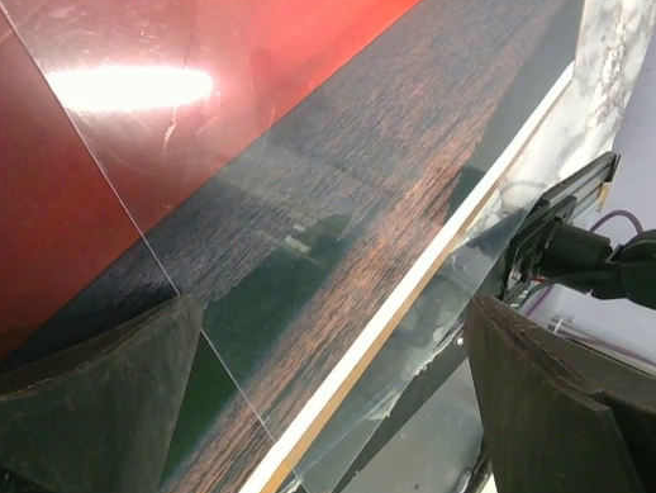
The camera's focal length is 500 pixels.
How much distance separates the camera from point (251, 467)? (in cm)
22.3

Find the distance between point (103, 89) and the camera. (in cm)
11.0

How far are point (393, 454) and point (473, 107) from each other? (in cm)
27.5

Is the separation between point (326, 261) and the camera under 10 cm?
No.

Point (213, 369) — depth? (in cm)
17.6

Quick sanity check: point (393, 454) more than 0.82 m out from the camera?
No.

